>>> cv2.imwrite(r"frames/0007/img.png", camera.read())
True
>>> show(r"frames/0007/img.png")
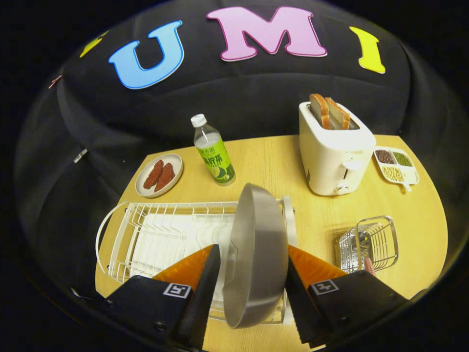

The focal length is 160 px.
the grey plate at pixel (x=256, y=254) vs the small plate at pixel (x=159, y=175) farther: small plate
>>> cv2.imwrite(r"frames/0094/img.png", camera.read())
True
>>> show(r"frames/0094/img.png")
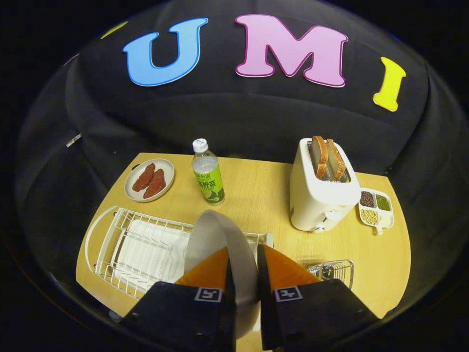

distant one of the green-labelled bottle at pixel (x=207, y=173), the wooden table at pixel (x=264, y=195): wooden table
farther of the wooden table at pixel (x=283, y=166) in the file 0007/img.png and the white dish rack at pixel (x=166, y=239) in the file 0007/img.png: wooden table
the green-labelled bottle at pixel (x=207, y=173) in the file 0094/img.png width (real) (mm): 54
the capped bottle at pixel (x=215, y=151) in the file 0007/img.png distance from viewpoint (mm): 321
